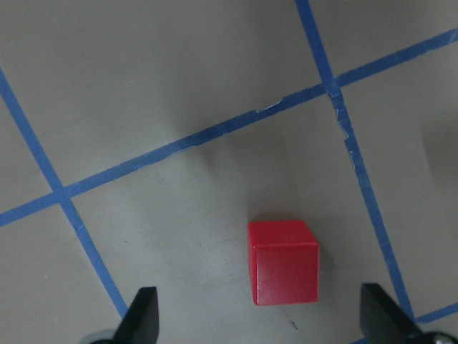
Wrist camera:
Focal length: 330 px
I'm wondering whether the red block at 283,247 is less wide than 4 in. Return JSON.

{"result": true}

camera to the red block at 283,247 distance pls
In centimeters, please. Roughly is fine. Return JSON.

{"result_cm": 21}

